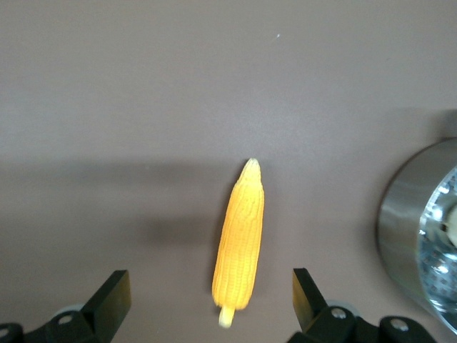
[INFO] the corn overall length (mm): 197
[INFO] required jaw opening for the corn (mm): 44
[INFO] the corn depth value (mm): 297
